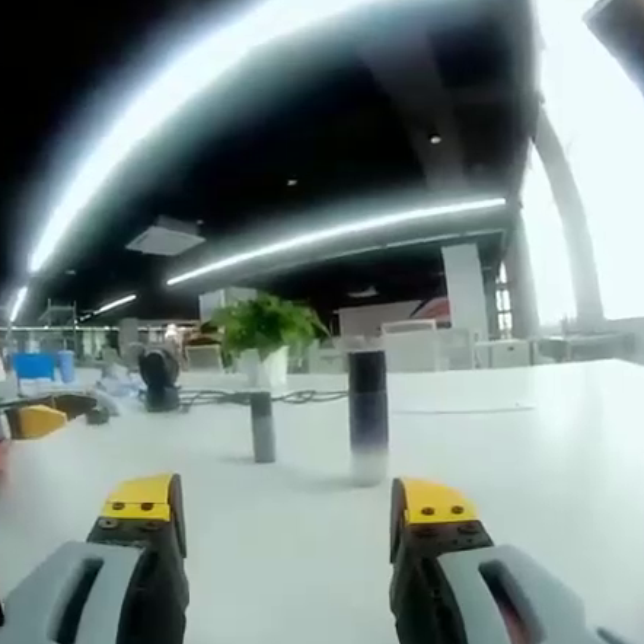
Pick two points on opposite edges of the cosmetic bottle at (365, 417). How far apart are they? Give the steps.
Real span ≈ 3.5 cm
Edge pixels: (348, 418), (388, 417)
Span in the image = √((388 − 348)² + (418 − 417)²) = 40 px
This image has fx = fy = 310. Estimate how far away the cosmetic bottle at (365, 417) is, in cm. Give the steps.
Depth = focal length × real span ÷ span in the image = 310 × 3.5 ÷ 40 = 27.1 cm
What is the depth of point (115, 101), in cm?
157.3
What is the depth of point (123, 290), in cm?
512.3
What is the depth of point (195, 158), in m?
2.611
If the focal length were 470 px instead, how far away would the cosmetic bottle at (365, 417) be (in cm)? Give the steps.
Depth = focal length × real span ÷ span in the image = 470 × 3.5 ÷ 40 = 41.1 cm
